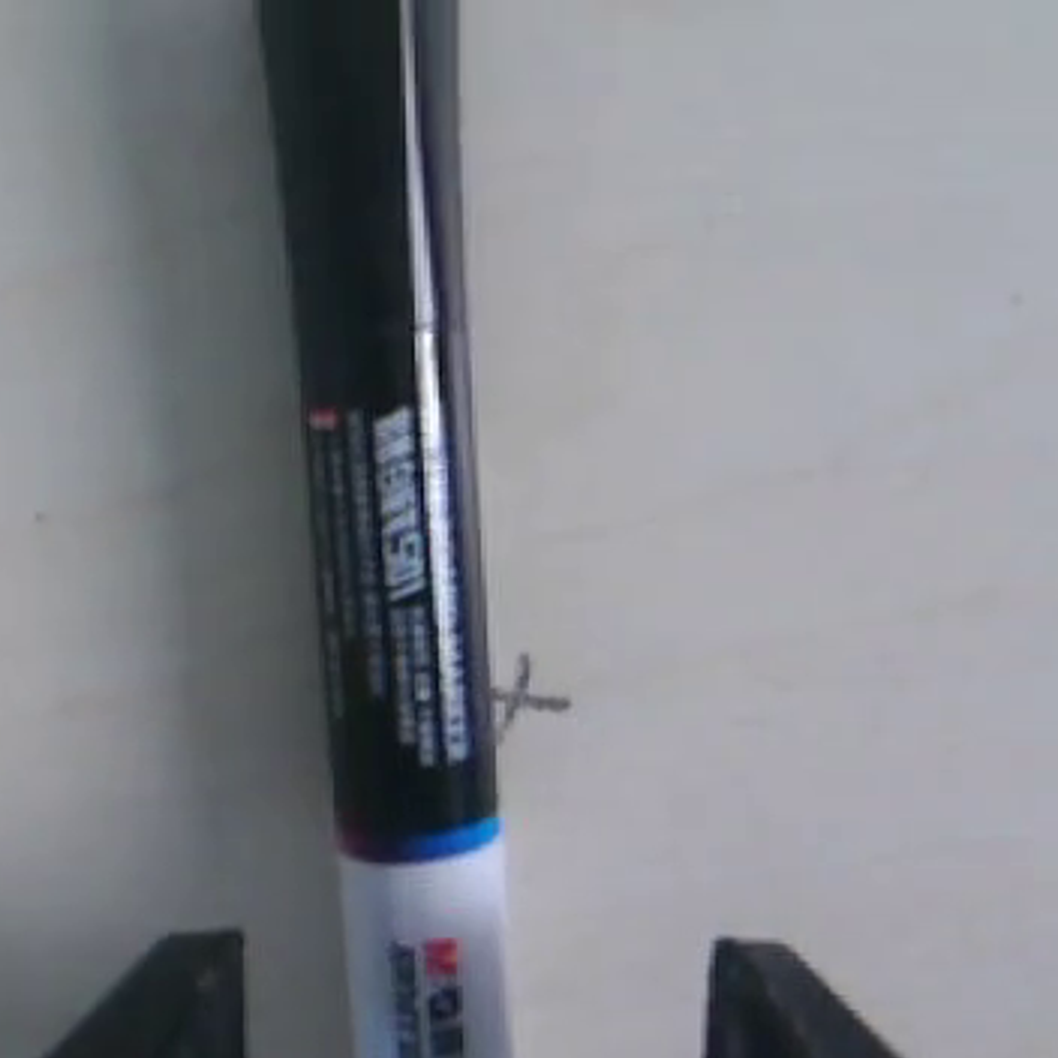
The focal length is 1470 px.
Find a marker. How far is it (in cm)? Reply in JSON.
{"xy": [365, 103], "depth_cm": 11.5}
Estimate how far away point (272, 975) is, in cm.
14.1
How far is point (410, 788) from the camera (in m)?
0.121
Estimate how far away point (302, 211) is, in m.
0.118
